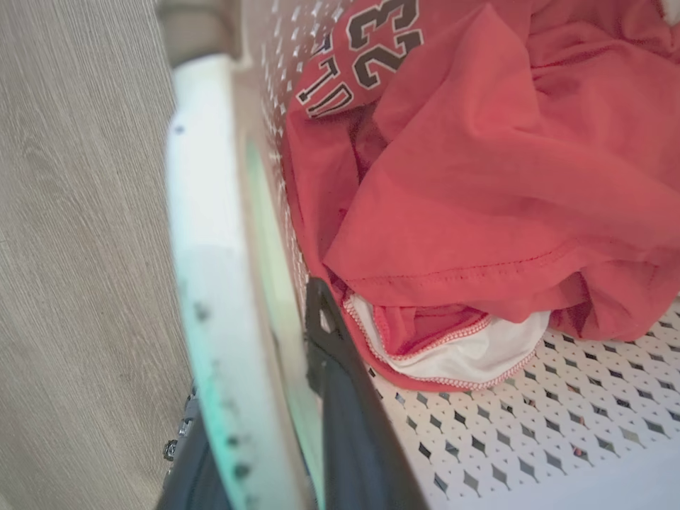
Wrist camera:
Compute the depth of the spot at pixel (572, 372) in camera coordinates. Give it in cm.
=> Around 19.2 cm.
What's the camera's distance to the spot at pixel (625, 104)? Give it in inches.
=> Around 5.7 in.
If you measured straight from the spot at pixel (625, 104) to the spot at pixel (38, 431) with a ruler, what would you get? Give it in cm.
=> Around 68.3 cm.
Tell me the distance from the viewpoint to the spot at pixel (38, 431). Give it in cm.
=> Around 43.4 cm.
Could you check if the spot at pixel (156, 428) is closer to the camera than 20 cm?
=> No.
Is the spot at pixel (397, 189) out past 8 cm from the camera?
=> Yes.
